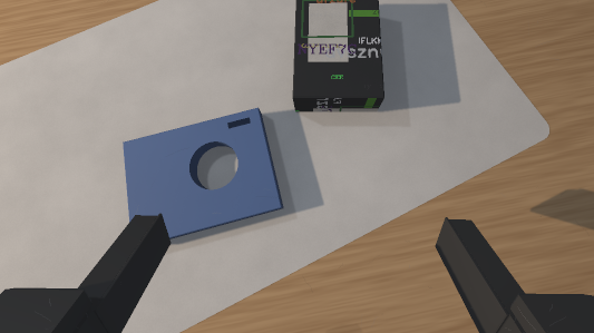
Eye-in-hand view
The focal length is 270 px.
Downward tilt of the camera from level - 78 deg
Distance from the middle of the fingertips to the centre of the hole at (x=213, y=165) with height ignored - 6.9 centimeters
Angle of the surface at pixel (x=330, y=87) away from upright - 90 deg
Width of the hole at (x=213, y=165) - 3.0 centimeters
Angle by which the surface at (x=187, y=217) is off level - 0 deg
